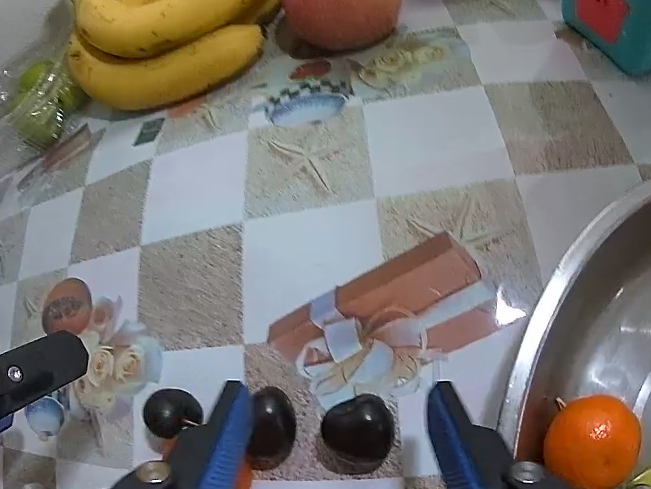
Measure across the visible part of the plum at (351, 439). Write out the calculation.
Real size ≈ 2.5 cm
Endpoints: (330, 450), (392, 419)
Apparent size = √((392 - 330)² + (450 - 419)²) = 69 px
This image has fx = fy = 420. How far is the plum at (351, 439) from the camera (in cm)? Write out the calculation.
Distance = focal length · real size / apparent size = 420 · 2.5 / 69 = 15.2 cm
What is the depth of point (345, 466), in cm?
15.6
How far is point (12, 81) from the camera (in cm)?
32.5
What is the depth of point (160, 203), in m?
0.224
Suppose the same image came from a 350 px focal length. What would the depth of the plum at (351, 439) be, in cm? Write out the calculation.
Distance = focal length · real size / apparent size = 350 · 2.5 / 69 = 12.7 cm
